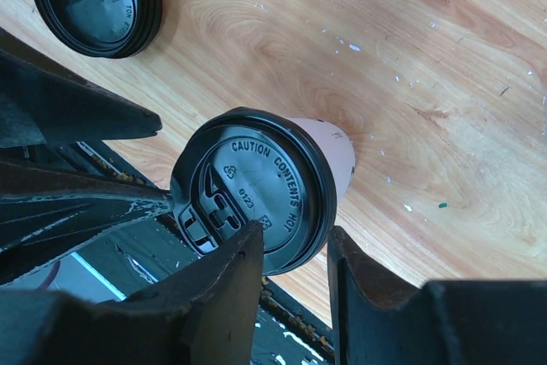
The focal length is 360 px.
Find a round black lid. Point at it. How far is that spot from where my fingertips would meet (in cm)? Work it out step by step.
Where the fingertips would meet: pixel (294, 229), depth ≈ 14.9 cm
Round black lid: pixel (104, 22), depth ≈ 28.9 cm
Forward = object depth − fingertip depth = 28.9 − 14.9 = 14.0 cm
Right of the fingertips ≈ -16.2 cm
Down from the fingertips ≈ -15.3 cm
Total distance = √(forward² + right² + down²) = √(14.0² + (-16.2)² + (-15.3)²) = 26.3 cm
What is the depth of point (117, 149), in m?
0.363
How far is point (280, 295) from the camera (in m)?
0.344
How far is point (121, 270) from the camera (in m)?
0.402
